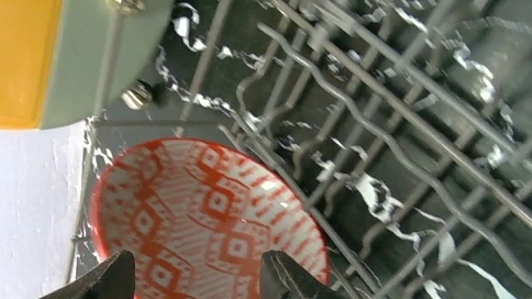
**Question:** The gripper needs to line up with the red-patterned bowl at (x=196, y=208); what side-to-side move does that take?
**Answer:** Estimate: 0.4 cm left.

**Question:** Approach-axis distance from fingertips to the red-patterned bowl, please.
**Answer:** The red-patterned bowl is 6.5 cm ahead.

